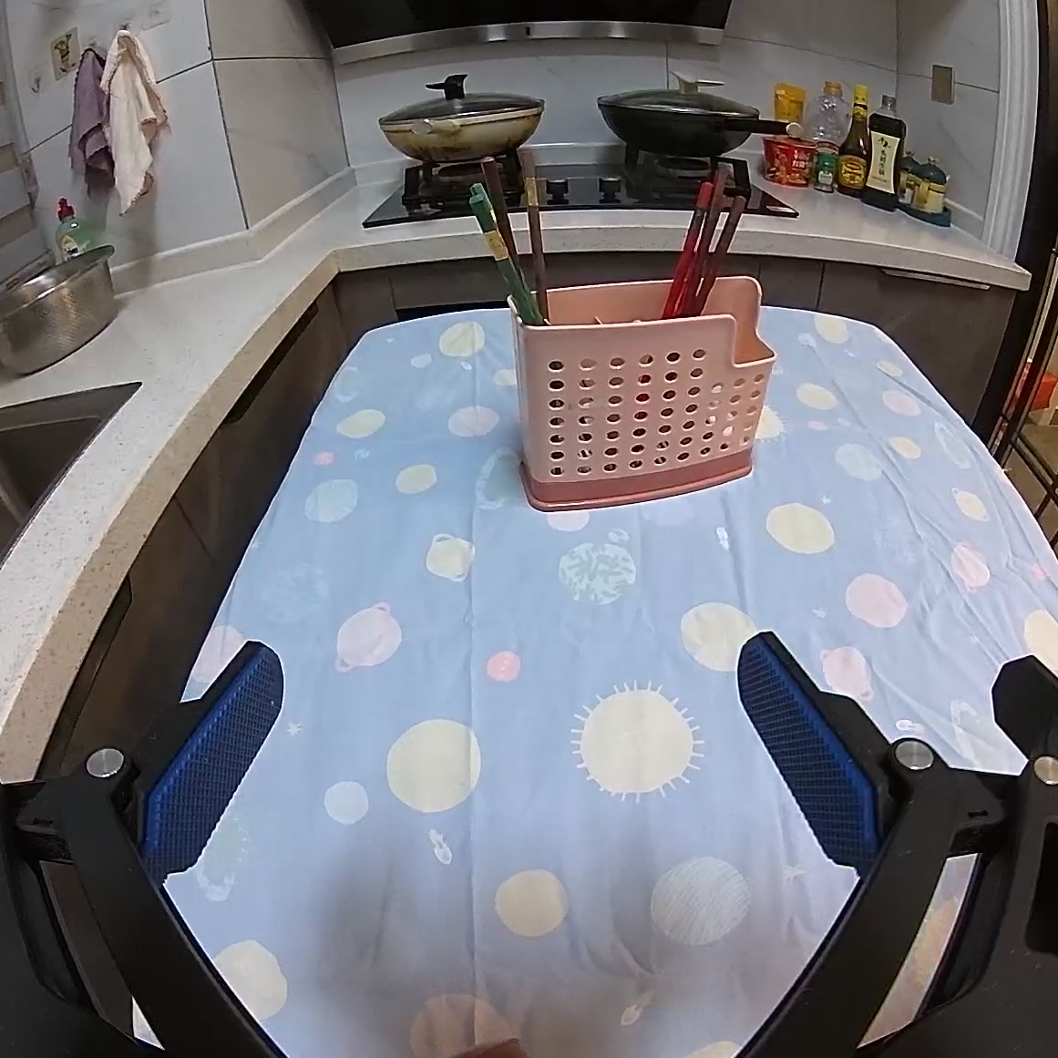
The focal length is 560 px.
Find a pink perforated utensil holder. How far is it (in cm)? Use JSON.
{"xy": [641, 414], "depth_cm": 34.3}
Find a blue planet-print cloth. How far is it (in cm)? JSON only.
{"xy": [595, 705], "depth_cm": 29.0}
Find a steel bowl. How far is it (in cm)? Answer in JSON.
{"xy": [48, 323], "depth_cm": 59.3}
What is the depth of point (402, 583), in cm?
36.6
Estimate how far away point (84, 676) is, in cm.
29.6
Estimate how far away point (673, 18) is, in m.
0.887
